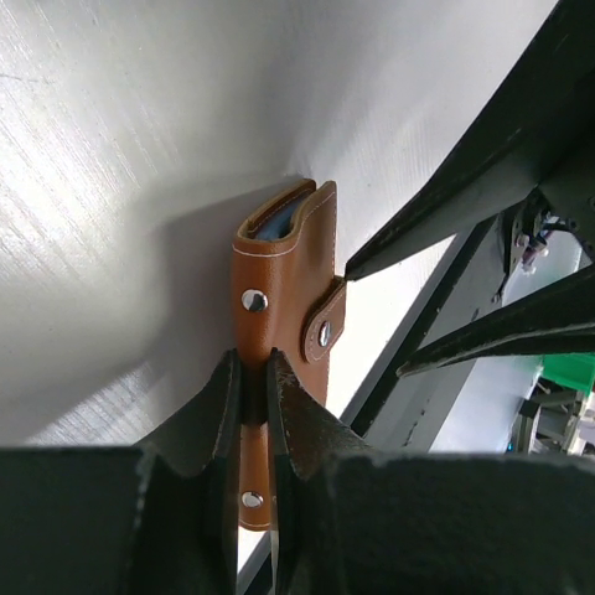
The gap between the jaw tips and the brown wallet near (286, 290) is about 1 inch.
